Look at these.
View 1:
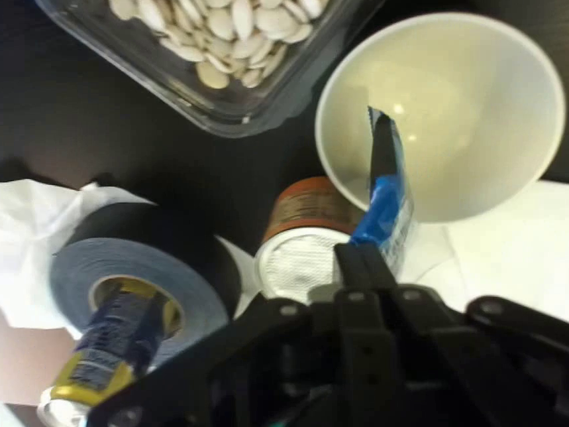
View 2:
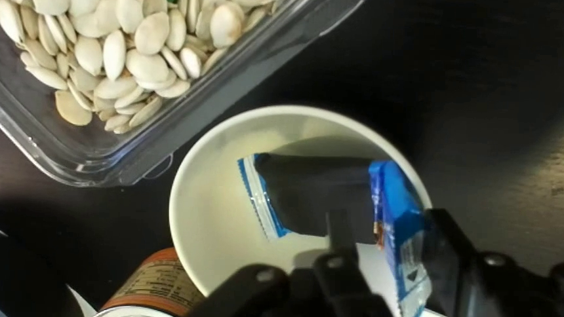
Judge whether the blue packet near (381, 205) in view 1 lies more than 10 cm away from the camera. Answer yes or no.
yes
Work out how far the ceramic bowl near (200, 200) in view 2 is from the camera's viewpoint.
approx. 22.3 cm
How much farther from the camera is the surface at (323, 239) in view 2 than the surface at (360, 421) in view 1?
17.8 cm
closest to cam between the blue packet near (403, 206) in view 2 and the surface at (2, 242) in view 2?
the blue packet near (403, 206) in view 2
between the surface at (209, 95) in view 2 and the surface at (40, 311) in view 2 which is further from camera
the surface at (40, 311) in view 2
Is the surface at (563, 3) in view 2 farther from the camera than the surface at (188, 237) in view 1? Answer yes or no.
no
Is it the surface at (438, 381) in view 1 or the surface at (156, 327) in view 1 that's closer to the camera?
the surface at (438, 381) in view 1
